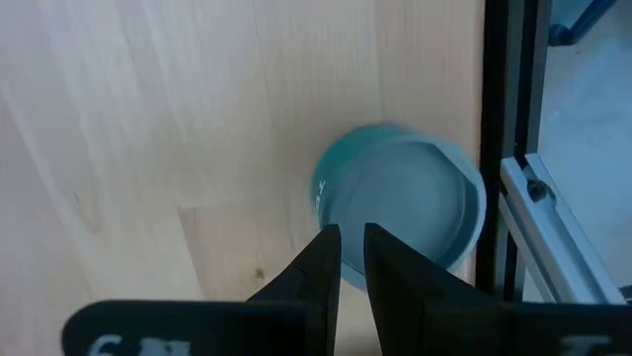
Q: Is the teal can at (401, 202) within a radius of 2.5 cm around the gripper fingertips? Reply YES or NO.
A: NO
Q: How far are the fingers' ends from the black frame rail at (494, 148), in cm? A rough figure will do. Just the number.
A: 9
